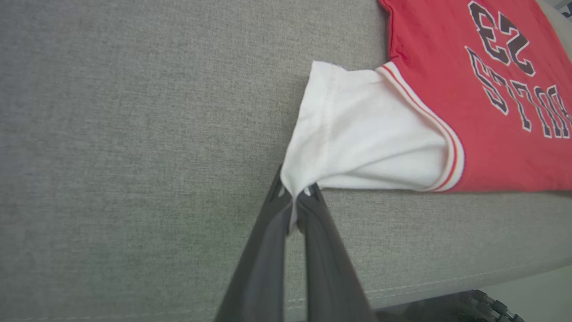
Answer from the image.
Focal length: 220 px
- What's the distance to the surface at 431,173 from the camera position? In mm, please. Tell me briefly.
- The surface at 431,173 has a depth from the camera of 135 millimeters.
- distance camera the surface at 466,74
In mm, please. Tell me briefly.
- In camera coordinates, the surface at 466,74 has a depth of 182 millimeters.
- Is it the case that the surface at 327,67 is closer to the camera than the surface at 94,277?
- no
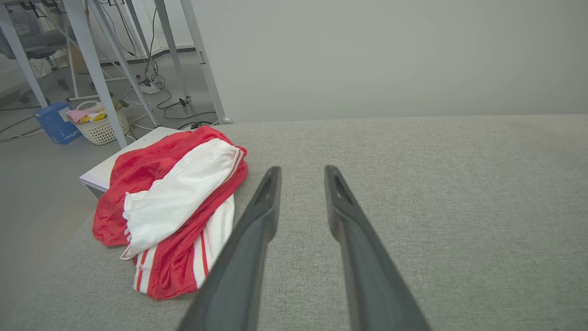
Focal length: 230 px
- What's the distance to the surface at 423,250 from the camera position? In mm, please. Tell me briefly.
- The surface at 423,250 has a depth from the camera of 220 millimeters.
- distance camera the surface at 441,260
In mm, please. Tell me briefly.
- In camera coordinates, the surface at 441,260 has a depth of 211 millimeters.
- Is it the case that the surface at 387,84 is closer to the camera than the surface at 221,231?
- no
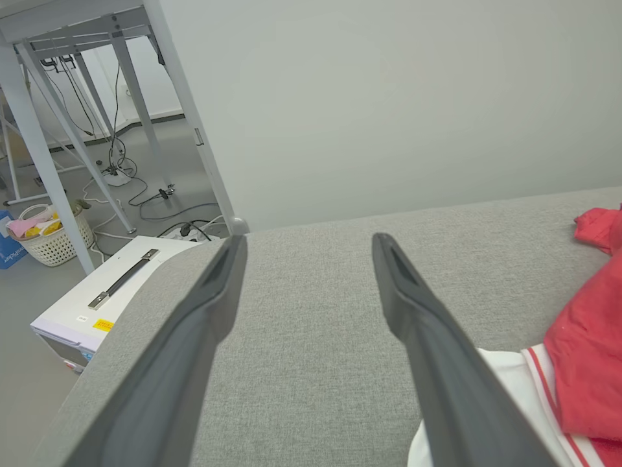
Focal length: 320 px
- What's the distance to the surface at 77,170 from the camera position? In mm, please. Tell me briefly.
- The surface at 77,170 has a depth from the camera of 2134 millimeters.
- distance camera the surface at 203,335
In mm, please. Tell me briefly.
- In camera coordinates, the surface at 203,335 has a depth of 72 millimeters.
- Is it the case that the surface at 215,84 is closer to the camera than the surface at 451,38?
- no
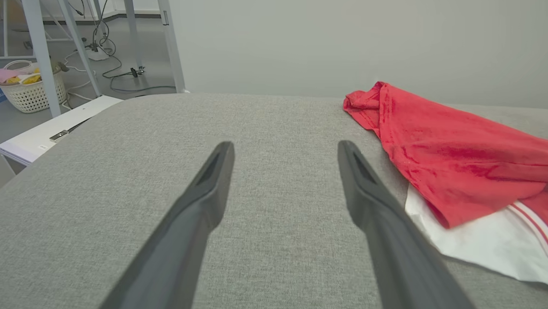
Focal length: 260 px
- What's the distance to the surface at 242,283 from the camera position? In mm, please. Tell me briefly.
- The surface at 242,283 has a depth from the camera of 203 millimeters.
- distance camera the surface at 421,186
In mm, please. Tell me briefly.
- In camera coordinates, the surface at 421,186 has a depth of 248 millimeters.
- Is it the case that the surface at 126,242 is closer to the camera than the surface at 298,10?
- yes
